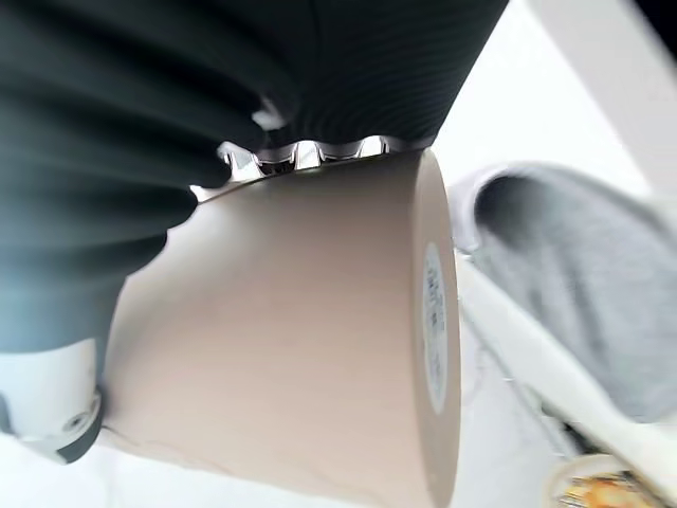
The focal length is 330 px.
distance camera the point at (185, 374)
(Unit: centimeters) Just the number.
8.1
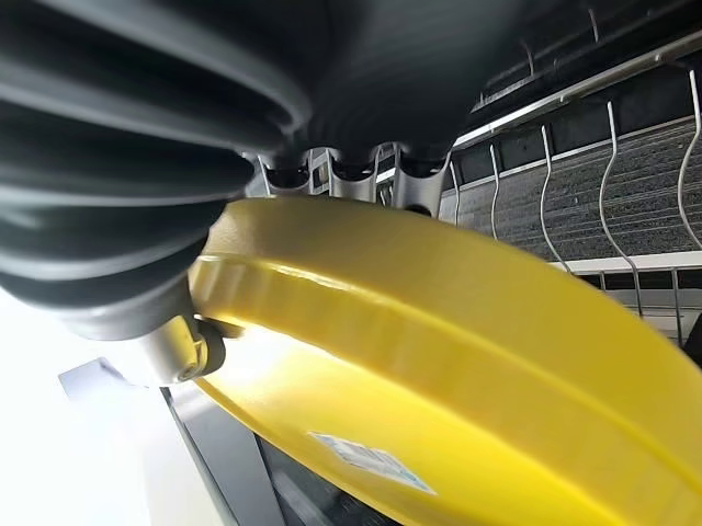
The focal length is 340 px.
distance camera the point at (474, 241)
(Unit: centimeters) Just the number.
8.3
